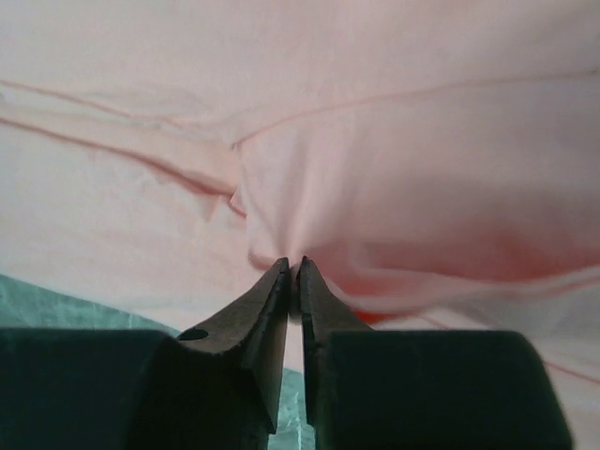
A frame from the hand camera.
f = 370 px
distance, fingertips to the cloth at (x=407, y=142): 0.067 m
